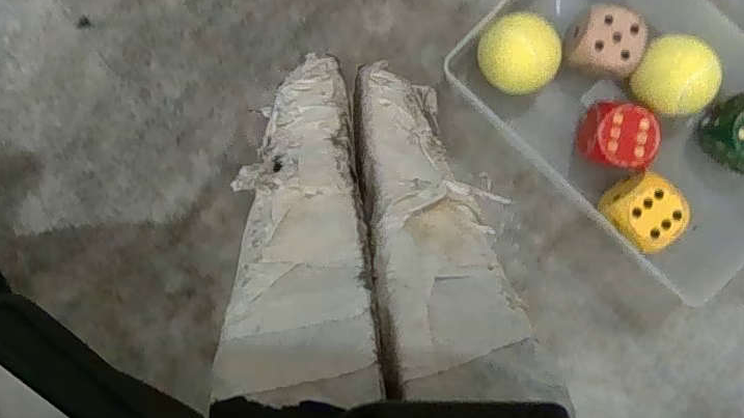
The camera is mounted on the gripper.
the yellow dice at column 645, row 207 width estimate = 5.7 centimeters
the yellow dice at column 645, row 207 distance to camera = 50.9 centimeters
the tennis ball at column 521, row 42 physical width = 6.1 centimeters
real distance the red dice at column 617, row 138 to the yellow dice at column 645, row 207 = 5.7 centimeters
